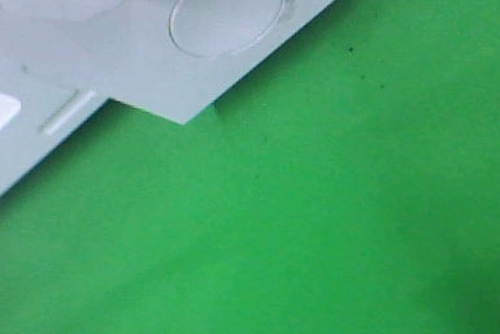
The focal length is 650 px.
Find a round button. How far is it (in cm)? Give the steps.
Pixel: (225, 9)
Edges: (172, 12), (281, 12)
Size in the image = 281 - 172 = 109 px
Actual size ≈ 3.2 cm
Depth = focal length × actual size / size in the image = 650 × 3.2 / 109 = 19.1 cm
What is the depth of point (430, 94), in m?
0.198
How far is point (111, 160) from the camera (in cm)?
27.7
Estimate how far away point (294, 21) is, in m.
0.192
